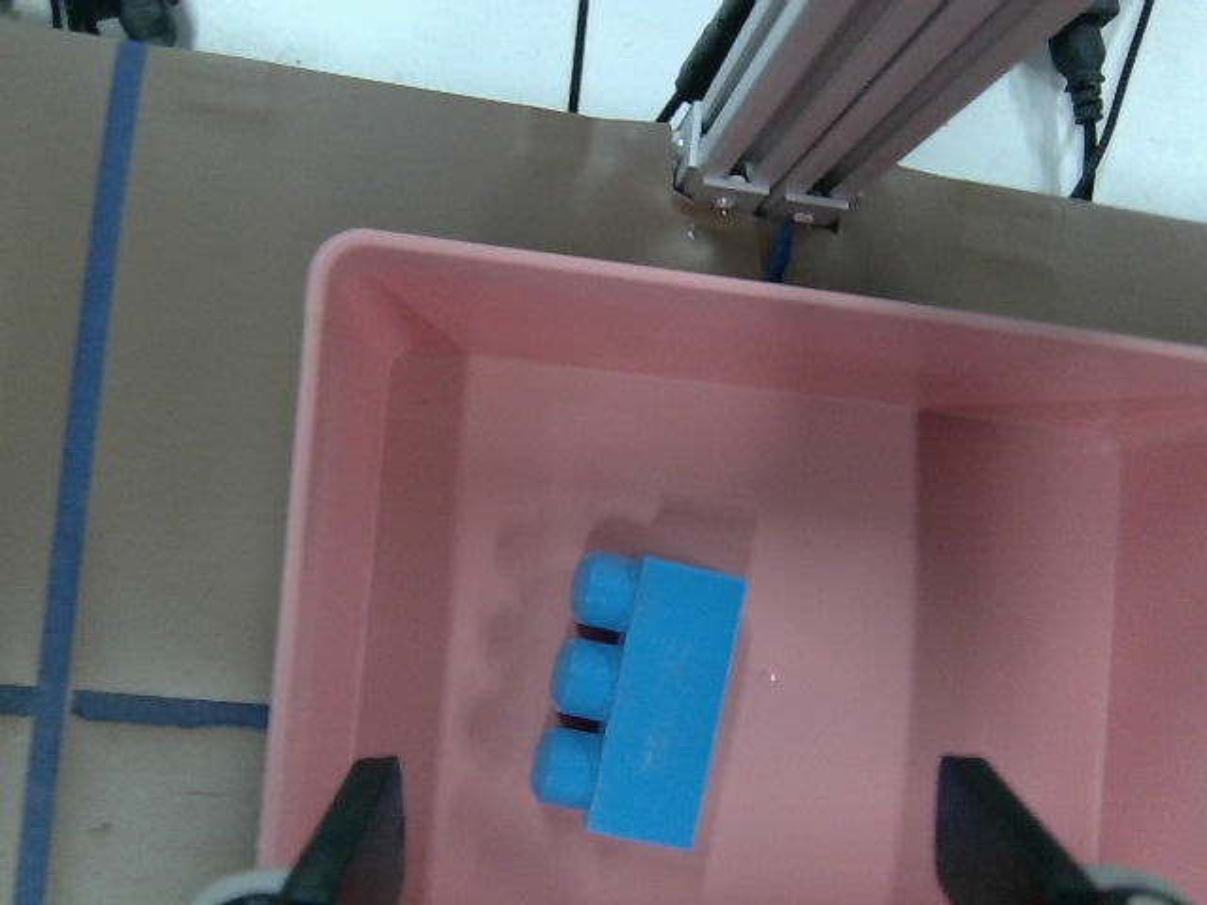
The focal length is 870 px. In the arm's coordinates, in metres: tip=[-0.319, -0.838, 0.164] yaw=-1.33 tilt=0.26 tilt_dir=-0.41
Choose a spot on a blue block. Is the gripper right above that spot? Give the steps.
Blue block: pixel (651, 689)
Going straight down, the gripper lands at: (582, 663)
Error right in the picture ≈ 0.024 m
Error up in the picture ≈ -0.009 m
Picture right, in the arm's axes = (cos(yaw), sin(yaw)) = (cos(-1.33), sin(-1.33)) = (0.238, -0.971)
Picture up, in the arm's axes = (-sin(yaw), cos(yaw)) = (0.971, 0.238)
Move = error right × picture right + error up × picture up = 0.024 × (0.238, -0.971) + (-0.009) × (0.971, 0.238) = (-0.003, -0.025) m
Goal = tip + move = (-0.319, -0.838) + (-0.003, -0.025) = (-0.322, -0.863) m
Distance to move = √((-0.003)² + (-0.025)²) = 0.025 m
Lined up (within 0.02 m)? 0.025 ≥ 0.02, so no
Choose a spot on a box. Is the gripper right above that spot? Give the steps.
Box: pixel (957, 500)
Going straight down, the gripper lands at: (582, 663)
Error right in the picture ≈ 0.158 m
Error up in the picture ≈ 0.056 m
Picture right, in the arm's axes = (cos(yaw), sin(yaw)) = (cos(-1.33), sin(-1.33)) = (0.238, -0.971)
Picture up, in the arm's axes = (-sin(yaw), cos(yaw)) = (0.971, 0.238)
Move = error right × picture right + error up × picture up = 0.158 × (0.238, -0.971) + 0.056 × (0.971, 0.238) = (0.092, -0.140) m
Goal = tip + move = (-0.319, -0.838) + (0.092, -0.140) = (-0.227, -0.978) m
Distance to move = √(0.092² + (-0.140)²) = 0.168 m
Lined up (within 0.02 m)? 0.168 ≥ 0.02, so no
